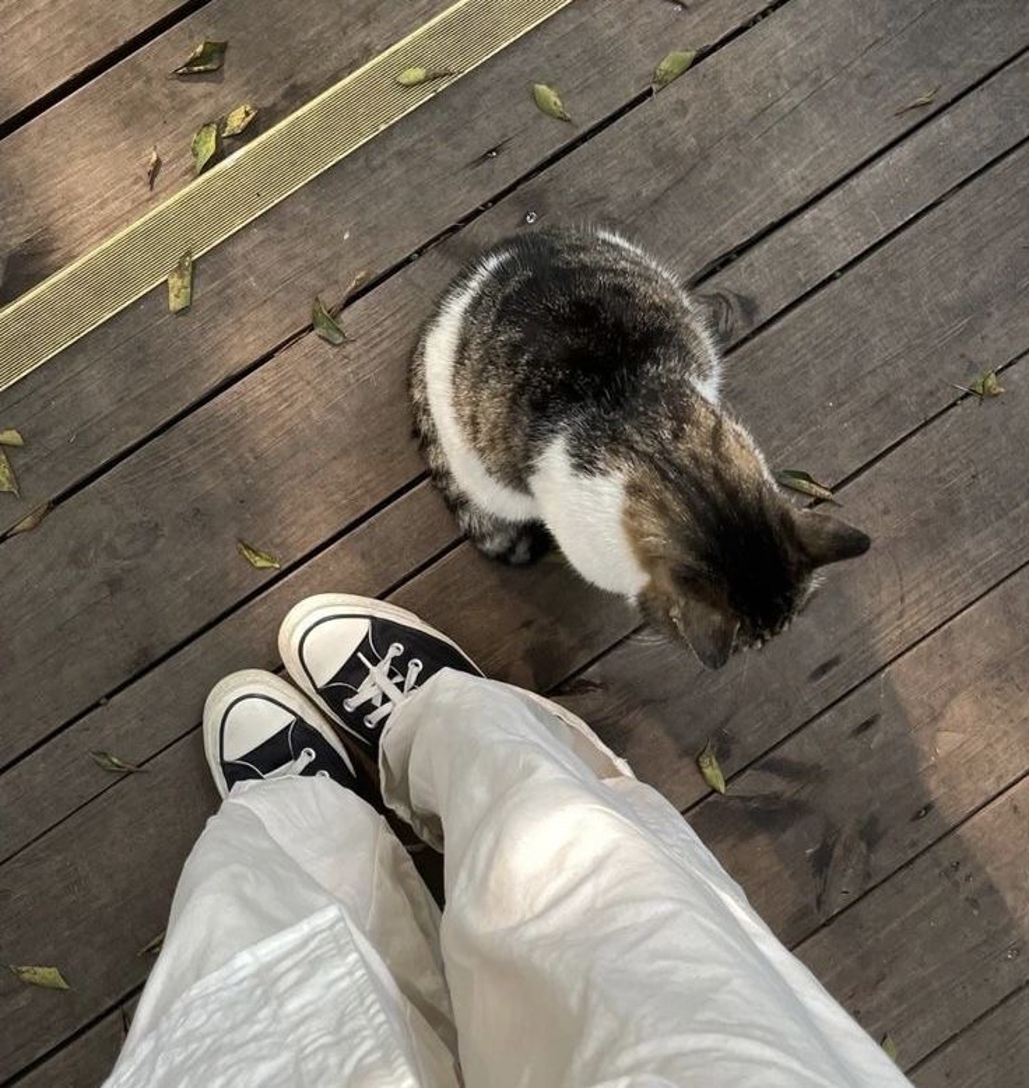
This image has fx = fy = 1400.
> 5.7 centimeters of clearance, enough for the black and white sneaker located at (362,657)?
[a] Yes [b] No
b
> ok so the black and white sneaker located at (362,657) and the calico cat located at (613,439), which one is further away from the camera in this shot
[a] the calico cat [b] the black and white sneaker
b
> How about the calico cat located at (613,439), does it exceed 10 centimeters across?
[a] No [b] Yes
b
